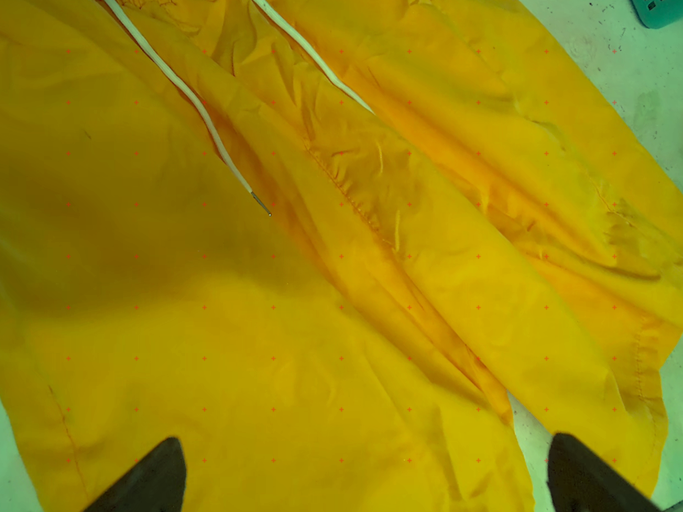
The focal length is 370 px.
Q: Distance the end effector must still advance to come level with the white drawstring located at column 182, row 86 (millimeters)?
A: 205 mm in the pointing direction.
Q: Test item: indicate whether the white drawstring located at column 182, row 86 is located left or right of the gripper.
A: Left for the white drawstring located at column 182, row 86.
